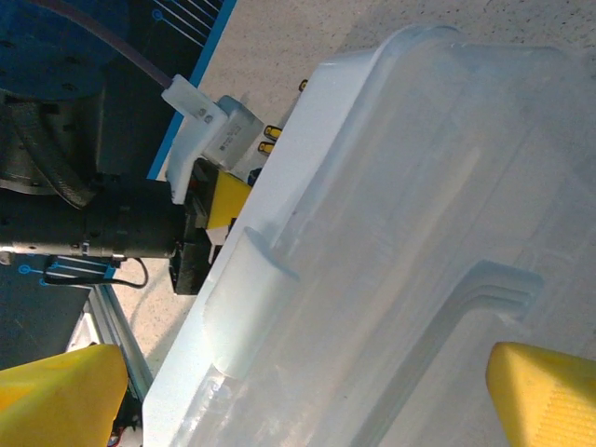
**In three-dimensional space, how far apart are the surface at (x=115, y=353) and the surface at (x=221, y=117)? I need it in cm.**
about 17.1 cm

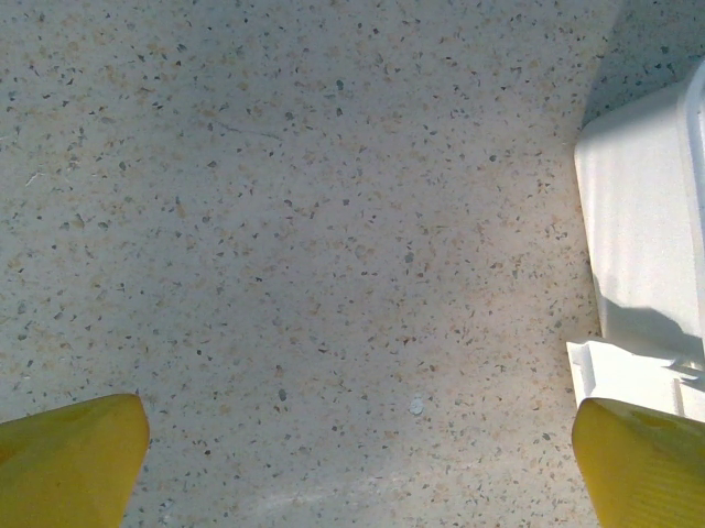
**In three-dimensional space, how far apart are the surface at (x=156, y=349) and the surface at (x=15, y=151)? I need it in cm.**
about 9.7 cm

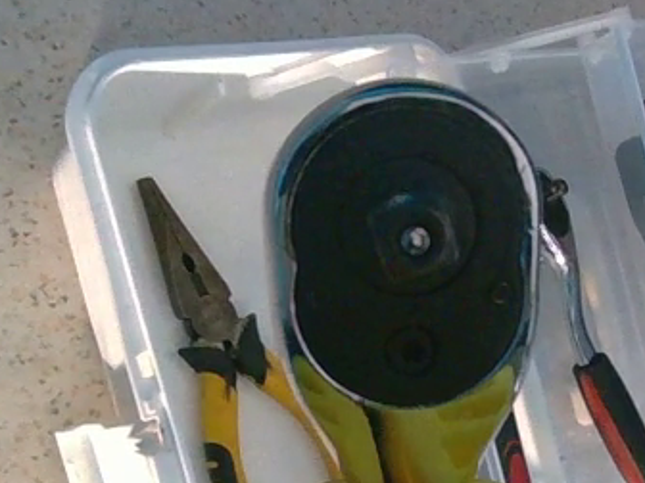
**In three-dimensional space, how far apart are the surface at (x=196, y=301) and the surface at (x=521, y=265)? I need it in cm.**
about 23.2 cm

